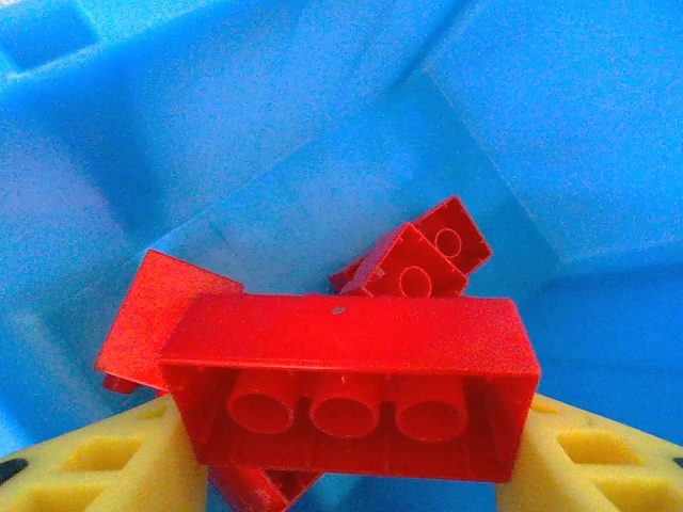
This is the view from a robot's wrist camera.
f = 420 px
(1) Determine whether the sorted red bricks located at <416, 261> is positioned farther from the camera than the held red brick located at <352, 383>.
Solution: yep
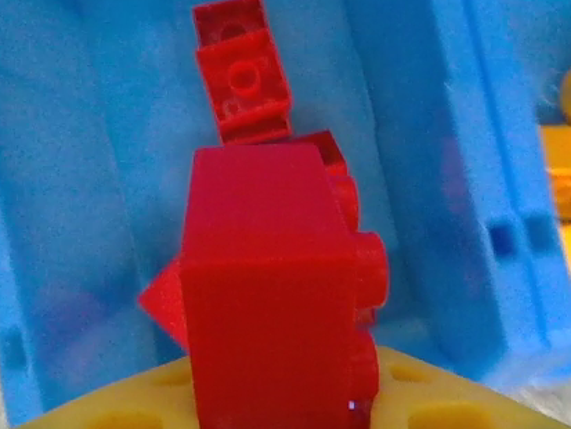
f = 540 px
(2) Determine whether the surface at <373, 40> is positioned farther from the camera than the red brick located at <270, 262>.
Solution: yep
